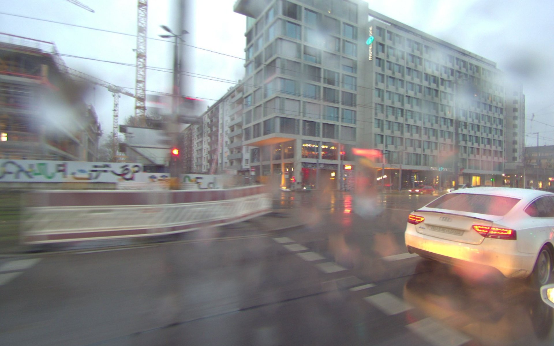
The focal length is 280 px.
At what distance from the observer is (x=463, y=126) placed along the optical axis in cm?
6864

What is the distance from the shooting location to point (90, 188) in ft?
18.2

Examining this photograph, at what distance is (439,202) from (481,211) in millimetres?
491

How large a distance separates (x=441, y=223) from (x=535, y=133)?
2851 cm

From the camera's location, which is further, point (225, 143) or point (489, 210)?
point (225, 143)

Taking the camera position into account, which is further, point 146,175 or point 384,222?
point 146,175

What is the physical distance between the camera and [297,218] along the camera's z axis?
8.43m

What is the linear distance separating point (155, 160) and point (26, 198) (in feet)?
7.41

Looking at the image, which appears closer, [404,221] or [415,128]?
[404,221]

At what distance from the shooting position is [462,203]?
388cm

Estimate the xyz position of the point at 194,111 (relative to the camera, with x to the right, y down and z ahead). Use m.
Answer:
(-1.99, -1.44, 6.71)

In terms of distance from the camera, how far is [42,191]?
5.20 m

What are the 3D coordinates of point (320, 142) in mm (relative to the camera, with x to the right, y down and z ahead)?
(7181, -5463, 49882)

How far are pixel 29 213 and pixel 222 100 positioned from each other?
4451 mm

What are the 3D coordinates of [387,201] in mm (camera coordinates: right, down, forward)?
(1722, 396, 4519)

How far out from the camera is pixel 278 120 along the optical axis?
46119mm

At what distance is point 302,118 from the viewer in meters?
48.7

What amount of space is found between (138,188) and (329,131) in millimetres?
47161

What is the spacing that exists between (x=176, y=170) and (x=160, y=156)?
0.46 meters

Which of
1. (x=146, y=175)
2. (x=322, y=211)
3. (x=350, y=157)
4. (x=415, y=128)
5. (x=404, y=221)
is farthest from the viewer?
(x=415, y=128)

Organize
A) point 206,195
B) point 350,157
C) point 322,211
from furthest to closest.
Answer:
point 350,157 > point 322,211 > point 206,195

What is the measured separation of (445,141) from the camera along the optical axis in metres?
64.8

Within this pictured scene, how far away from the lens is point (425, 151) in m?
61.4
